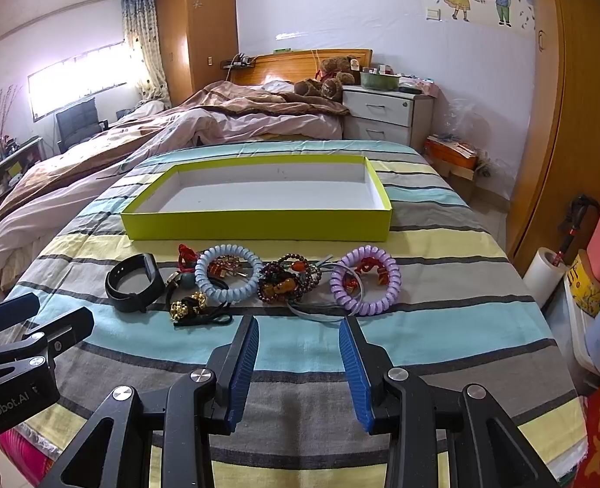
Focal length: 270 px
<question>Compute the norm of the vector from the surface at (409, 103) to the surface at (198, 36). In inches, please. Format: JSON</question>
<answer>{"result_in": 80.7}</answer>
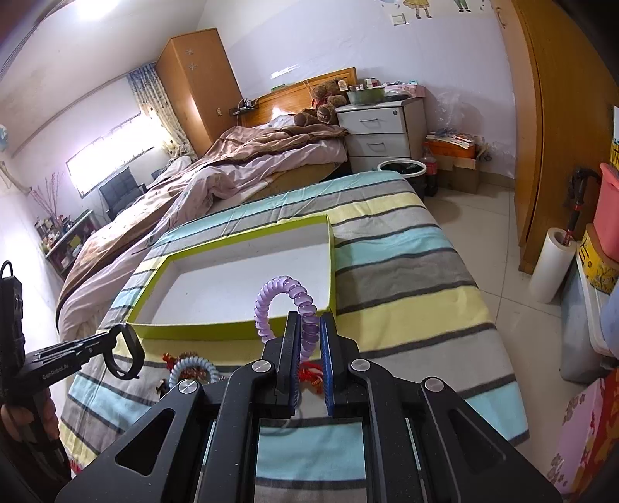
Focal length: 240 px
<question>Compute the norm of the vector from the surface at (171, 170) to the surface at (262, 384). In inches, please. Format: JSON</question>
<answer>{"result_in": 115.6}</answer>
